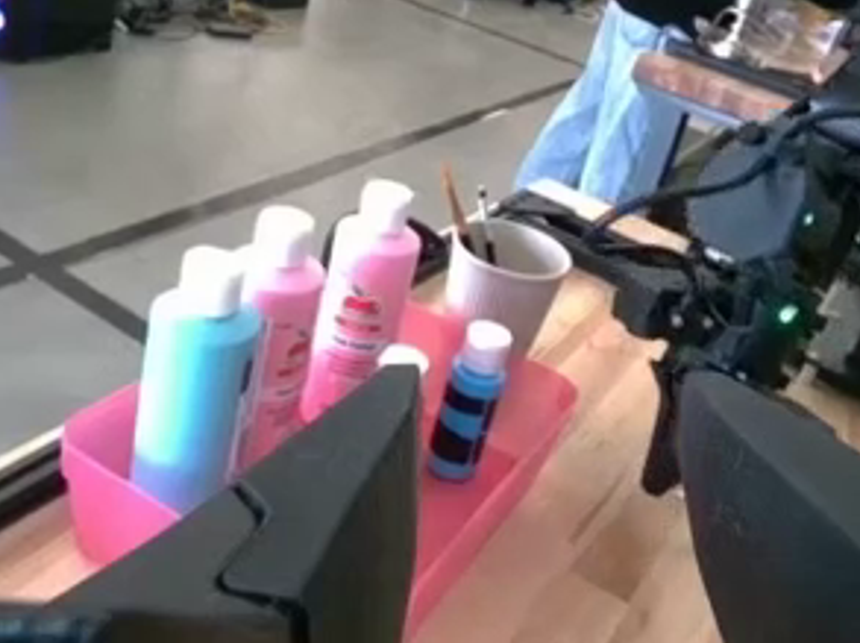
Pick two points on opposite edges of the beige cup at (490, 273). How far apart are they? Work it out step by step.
Physical size ≈ 7.2 cm
Endpoints: (452, 254), (549, 303)
Size in the image = √((549 − 452)² + (303 − 254)²) = 109 px
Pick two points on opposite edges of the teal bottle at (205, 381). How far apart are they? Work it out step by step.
Physical size ≈ 4.8 cm
Endpoints: (144, 370), (248, 389)
Size in the image = √((248 − 144)² + (389 − 370)²) = 106 px
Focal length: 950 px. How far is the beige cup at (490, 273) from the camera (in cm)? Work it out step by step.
Distance from the camera = focal length × physical size ÷ size in the image = 950 × 7.2 ÷ 109 = 62.8 cm
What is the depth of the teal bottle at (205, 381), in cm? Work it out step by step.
Distance from the camera = focal length × physical size ÷ size in the image = 950 × 4.8 ÷ 106 = 43.0 cm
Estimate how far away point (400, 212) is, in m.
0.540
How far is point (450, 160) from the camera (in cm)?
357.9
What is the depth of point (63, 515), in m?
0.485
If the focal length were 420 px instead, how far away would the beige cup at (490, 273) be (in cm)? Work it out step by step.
Distance from the camera = focal length × physical size ÷ size in the image = 420 × 7.2 ÷ 109 = 27.7 cm
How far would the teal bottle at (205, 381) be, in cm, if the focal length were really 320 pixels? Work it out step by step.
Distance from the camera = focal length × physical size ÷ size in the image = 320 × 4.8 ÷ 106 = 14.5 cm
